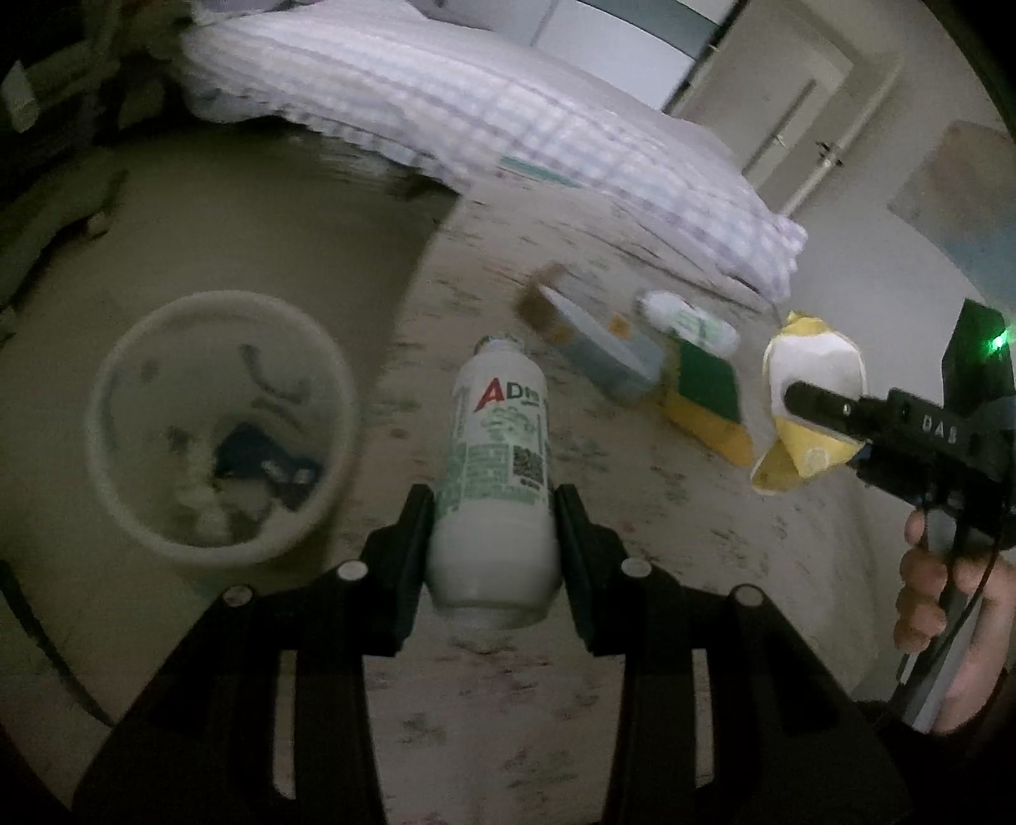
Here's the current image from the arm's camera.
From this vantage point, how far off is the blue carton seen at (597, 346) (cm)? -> 27 centimeters
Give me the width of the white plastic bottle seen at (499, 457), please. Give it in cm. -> 3 centimeters
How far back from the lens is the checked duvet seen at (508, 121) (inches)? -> 17 inches
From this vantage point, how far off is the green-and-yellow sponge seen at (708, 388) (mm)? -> 266 millimeters
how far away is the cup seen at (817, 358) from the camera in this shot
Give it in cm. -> 17 centimeters
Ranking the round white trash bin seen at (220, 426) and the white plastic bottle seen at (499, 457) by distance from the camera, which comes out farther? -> The round white trash bin
